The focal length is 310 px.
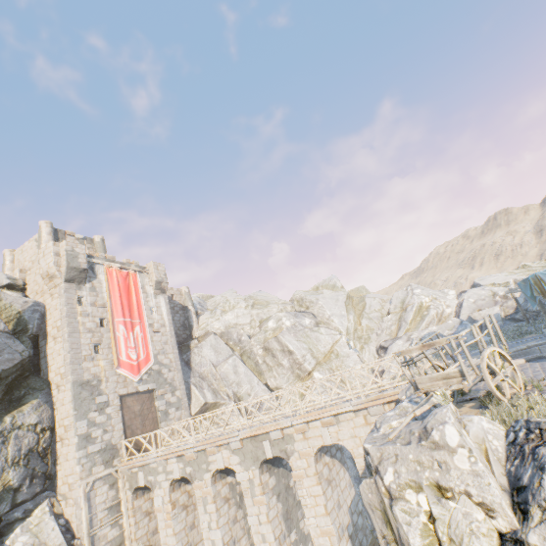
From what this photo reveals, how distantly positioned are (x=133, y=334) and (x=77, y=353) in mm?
4317

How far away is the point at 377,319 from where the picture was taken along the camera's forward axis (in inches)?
1426

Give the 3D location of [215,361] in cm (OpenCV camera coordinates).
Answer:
(-569, 880, 3109)

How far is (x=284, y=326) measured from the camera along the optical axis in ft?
116

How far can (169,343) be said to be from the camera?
26.7m

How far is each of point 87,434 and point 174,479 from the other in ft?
18.9

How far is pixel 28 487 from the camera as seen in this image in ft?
53.4

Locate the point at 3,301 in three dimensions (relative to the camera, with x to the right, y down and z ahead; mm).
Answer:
(-16667, 1815, 19613)

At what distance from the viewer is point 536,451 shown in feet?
12.9

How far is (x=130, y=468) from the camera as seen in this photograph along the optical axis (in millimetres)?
18879

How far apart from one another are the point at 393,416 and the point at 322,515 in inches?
376

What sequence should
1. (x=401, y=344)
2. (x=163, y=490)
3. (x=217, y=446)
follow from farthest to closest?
(x=401, y=344)
(x=163, y=490)
(x=217, y=446)

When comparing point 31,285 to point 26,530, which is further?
point 31,285

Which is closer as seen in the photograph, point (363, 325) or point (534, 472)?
point (534, 472)

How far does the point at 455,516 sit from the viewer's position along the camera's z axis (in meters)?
4.10

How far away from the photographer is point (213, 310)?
122ft

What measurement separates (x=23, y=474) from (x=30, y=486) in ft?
2.64

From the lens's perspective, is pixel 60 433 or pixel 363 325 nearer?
pixel 60 433

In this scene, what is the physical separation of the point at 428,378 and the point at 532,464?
331 cm

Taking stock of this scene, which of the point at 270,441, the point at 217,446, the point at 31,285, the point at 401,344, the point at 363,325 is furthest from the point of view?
the point at 363,325

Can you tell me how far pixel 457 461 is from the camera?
4.37m

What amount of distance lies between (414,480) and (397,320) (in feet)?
101

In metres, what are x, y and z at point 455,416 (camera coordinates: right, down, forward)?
(3.05, 2.41, 5.23)
